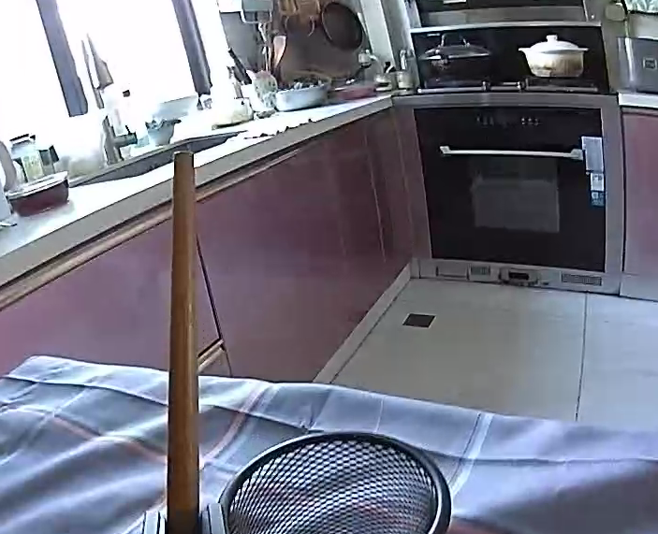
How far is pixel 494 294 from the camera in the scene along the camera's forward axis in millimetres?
2315

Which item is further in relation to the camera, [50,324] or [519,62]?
[519,62]

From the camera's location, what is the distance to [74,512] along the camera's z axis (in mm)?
331

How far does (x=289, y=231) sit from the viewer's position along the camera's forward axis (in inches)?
61.00

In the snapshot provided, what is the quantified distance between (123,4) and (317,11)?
1.017 metres

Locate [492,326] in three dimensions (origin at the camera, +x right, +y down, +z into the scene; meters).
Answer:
(0.609, 0.195, 2.060)

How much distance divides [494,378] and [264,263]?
84.4 centimetres

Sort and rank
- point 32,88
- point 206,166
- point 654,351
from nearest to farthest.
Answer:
1. point 206,166
2. point 32,88
3. point 654,351

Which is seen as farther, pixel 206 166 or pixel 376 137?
pixel 376 137

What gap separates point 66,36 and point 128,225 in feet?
3.554

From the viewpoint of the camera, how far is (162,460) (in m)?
0.387

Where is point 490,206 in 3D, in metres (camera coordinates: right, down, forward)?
(0.672, -0.266, 2.307)

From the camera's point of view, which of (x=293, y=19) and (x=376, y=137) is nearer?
(x=376, y=137)

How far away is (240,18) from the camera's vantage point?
89.97 inches

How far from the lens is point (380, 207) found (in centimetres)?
218.0

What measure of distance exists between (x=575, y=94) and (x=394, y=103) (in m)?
0.733

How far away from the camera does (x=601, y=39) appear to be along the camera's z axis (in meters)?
2.177

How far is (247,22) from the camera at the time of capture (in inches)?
90.64

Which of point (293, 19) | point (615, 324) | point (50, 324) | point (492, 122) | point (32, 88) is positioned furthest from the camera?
point (293, 19)

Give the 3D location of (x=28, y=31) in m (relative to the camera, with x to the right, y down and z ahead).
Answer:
(-0.872, -0.796, 1.535)

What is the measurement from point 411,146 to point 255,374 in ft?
4.339

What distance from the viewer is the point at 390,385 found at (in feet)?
5.843

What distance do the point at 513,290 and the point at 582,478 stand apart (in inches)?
83.15
